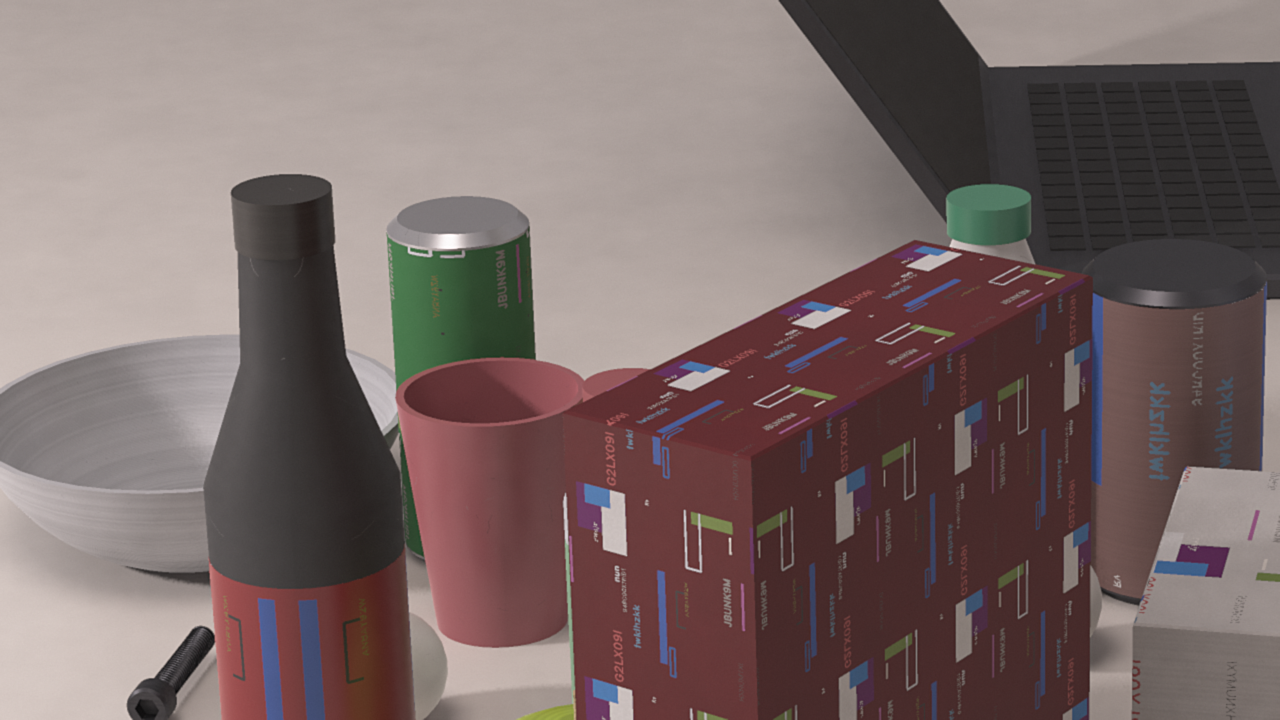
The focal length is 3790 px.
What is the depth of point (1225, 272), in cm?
135.1
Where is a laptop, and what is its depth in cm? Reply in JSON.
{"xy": [1066, 133], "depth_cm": 187.8}
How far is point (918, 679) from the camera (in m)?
1.050
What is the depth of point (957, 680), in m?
1.067
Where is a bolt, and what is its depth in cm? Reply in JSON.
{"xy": [170, 678], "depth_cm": 132.3}
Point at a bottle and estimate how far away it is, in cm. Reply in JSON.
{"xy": [302, 488], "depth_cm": 112.7}
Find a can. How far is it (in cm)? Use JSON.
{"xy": [1168, 389], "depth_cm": 134.2}
